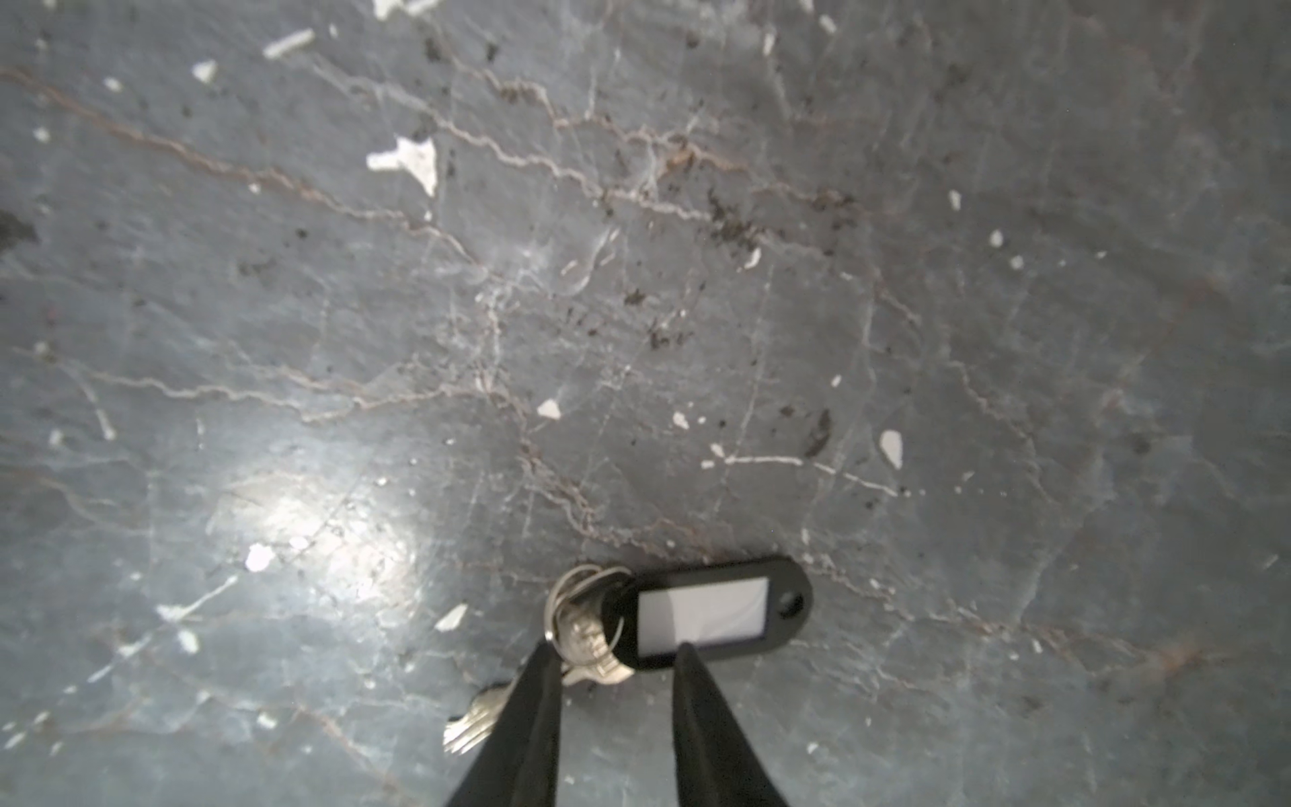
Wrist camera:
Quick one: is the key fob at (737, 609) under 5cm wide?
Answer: yes
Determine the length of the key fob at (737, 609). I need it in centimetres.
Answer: 4.9cm
